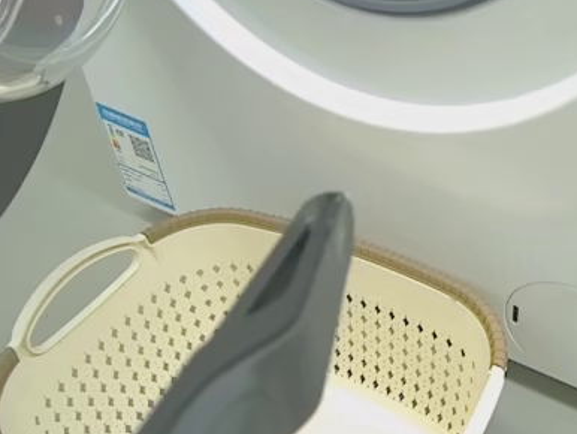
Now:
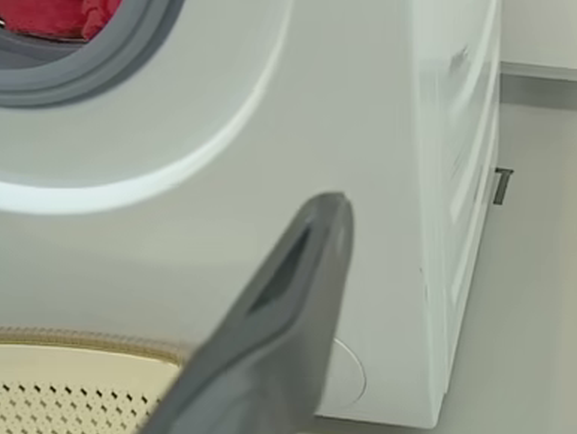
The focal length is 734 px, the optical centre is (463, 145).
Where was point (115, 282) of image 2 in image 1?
[414, 204]
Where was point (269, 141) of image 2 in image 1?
out of view
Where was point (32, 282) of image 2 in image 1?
[332, 183]
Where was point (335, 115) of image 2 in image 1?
out of view
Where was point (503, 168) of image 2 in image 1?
out of view
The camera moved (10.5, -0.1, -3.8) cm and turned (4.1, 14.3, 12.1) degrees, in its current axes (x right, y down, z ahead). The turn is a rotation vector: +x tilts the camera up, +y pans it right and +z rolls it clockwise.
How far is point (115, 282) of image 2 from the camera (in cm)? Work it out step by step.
In image 1: (414, 204)
Lens distortion: small
With the camera's turn undone = (414, 204) rotated by (-4.1, -14.3, -12.1) degrees = (243, 291)
Disparity in x = 243 − 115 = 128 px
Pixels from centre = 243 − 463 = -220 px
Depth = (focal length × move right − pixels from centre × move ahead) / disparity = (734 × 10.5 − (-220) × (-3.8)) / 128 = (7707 − 836) / 128 = 6871 / 128 = 53.7 cm
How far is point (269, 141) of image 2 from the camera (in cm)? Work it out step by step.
In image 1: out of view, so can't triangulate
Depth ≈ 44.1 cm
